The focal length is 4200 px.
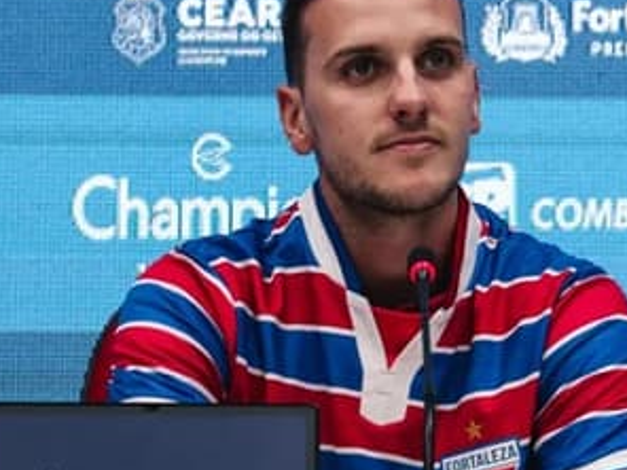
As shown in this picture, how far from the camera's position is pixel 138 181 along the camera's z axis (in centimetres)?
613

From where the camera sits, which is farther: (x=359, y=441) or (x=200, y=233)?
(x=200, y=233)

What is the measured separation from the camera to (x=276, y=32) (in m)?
6.23

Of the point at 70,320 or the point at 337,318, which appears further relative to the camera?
the point at 70,320

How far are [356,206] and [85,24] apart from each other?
117 centimetres

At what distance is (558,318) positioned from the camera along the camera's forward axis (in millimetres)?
5070

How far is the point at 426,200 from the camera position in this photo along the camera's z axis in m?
5.11

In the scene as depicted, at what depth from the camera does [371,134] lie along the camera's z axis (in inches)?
205

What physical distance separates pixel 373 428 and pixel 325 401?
0.08 m

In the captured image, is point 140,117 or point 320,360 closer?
point 320,360

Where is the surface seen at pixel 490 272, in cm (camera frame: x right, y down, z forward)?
(22, 5, 517)

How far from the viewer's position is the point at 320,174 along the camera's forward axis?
212 inches

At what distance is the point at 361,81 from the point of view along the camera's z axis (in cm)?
531

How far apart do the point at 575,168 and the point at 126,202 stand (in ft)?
2.16

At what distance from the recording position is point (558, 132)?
20.2 ft

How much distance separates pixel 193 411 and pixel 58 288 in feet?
8.59

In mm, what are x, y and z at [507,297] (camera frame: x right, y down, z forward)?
(234, 75, 5070)

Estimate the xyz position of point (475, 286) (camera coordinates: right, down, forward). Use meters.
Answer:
(0.20, 0.06, 5.09)

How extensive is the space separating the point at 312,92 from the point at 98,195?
739 millimetres

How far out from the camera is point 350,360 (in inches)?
197

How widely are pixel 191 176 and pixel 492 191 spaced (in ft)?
1.45
